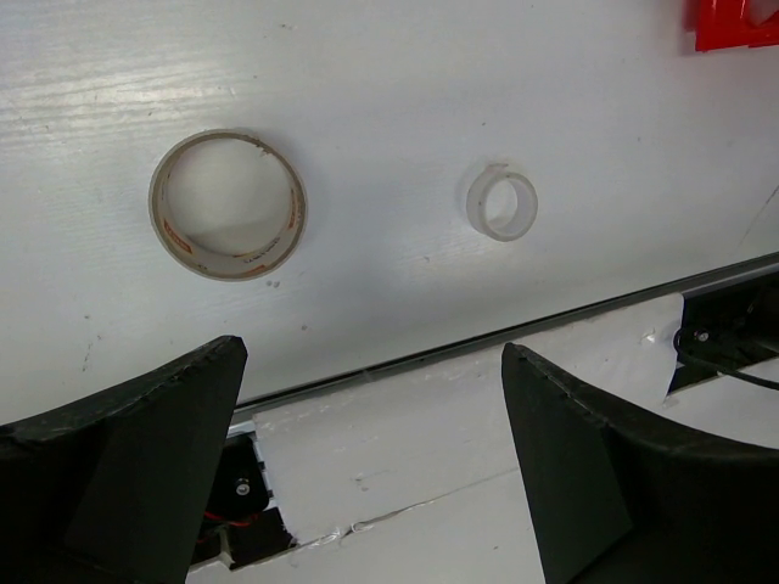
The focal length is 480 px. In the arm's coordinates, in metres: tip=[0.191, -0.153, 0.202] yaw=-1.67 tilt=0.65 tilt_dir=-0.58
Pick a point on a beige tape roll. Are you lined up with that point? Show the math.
Beige tape roll: pixel (258, 262)
Where the gripper would land if lowered vertically: (297, 249)
Gap right in the image ≈ -0.022 m
Gap up in the image ≈ -0.009 m
Image right, in the arm's axes = (cos(yaw), sin(yaw)) = (cos(-1.67), sin(-1.67)) = (-0.099, -0.995)
Image up, in the arm's axes = (-sin(yaw), cos(yaw)) = (0.995, -0.099)
Move = gap right · image right + gap up · image up = -0.022 · (-0.099, -0.995) + (-0.009) · (0.995, -0.099) = (-0.007, 0.023) m
Goal = tip + move = (0.191, -0.153) + (-0.007, 0.023) = (0.184, -0.130) m
Length of the move = √((-0.007)² + 0.023²) = 0.024 m
Lined up (within 0.02 m)? 0.024 ≥ 0.02, so no
